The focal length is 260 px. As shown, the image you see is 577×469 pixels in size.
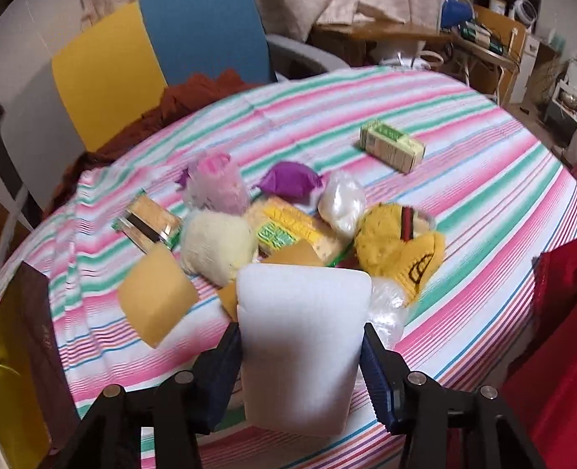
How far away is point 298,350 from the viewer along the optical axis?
0.100 metres

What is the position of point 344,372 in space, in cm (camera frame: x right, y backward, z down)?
(2.4, -9.9, 6.0)

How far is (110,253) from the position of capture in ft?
0.845

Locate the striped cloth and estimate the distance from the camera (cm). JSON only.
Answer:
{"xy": [488, 227], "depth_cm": 20.4}

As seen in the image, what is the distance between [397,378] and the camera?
2.69 inches

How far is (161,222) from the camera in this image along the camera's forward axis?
0.806 ft

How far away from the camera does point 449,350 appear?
150mm

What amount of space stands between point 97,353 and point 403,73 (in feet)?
2.198

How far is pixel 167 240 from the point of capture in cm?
23.5

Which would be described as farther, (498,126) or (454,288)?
(498,126)

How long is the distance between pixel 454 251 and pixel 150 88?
93.7 centimetres

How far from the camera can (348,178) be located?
208 mm

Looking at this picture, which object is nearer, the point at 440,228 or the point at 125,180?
the point at 440,228

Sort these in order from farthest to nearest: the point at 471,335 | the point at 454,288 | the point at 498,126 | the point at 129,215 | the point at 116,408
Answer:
the point at 498,126 > the point at 129,215 > the point at 454,288 > the point at 471,335 > the point at 116,408

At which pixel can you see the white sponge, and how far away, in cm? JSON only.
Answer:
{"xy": [303, 343], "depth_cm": 9.9}

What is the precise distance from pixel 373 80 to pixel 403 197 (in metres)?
0.296

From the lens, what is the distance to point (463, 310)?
0.165 metres

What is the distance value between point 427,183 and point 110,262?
371 mm

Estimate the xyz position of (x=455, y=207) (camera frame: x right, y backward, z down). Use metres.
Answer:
(0.171, -0.224, -0.032)
